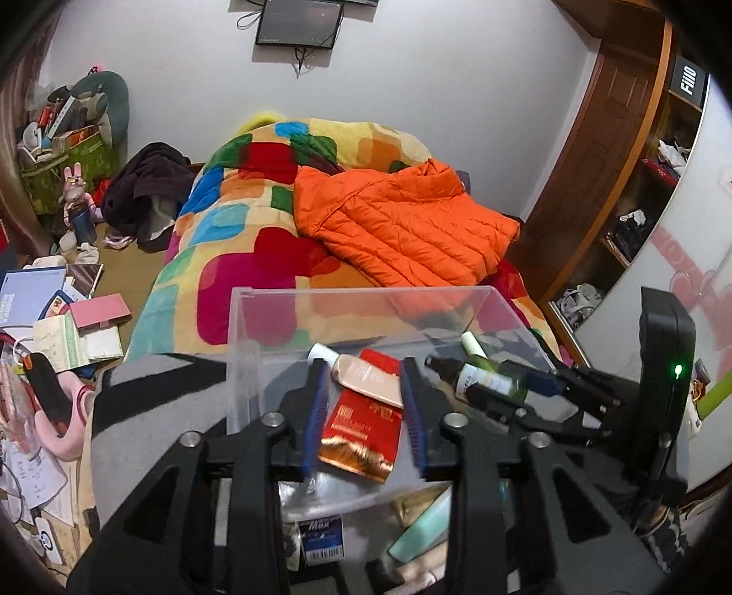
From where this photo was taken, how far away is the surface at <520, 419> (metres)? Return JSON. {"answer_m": 0.135}
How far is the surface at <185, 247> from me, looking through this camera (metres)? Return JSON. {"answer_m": 0.484}
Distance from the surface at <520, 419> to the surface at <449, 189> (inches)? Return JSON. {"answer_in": 24.2}
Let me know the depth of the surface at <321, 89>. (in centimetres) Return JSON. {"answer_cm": 122.6}
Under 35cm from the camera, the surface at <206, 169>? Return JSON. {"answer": false}
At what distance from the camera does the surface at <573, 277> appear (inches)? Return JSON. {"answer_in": 50.2}
